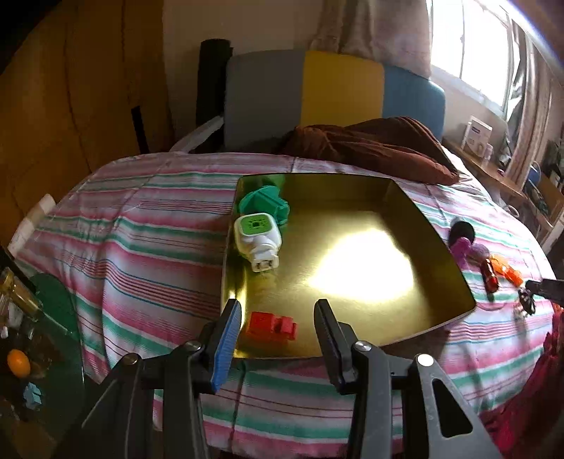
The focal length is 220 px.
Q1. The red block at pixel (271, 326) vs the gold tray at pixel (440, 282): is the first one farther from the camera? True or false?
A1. False.

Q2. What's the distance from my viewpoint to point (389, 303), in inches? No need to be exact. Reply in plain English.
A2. The camera sees point (389, 303) at a depth of 9 in.

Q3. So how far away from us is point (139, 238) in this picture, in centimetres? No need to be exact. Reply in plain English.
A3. From where the picture was taken, point (139, 238) is about 32 cm away.

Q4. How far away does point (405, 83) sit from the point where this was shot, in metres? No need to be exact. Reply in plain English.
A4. The camera sees point (405, 83) at a depth of 0.68 m.

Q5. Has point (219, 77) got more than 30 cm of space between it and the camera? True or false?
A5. True.

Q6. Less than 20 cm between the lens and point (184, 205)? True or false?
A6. False.

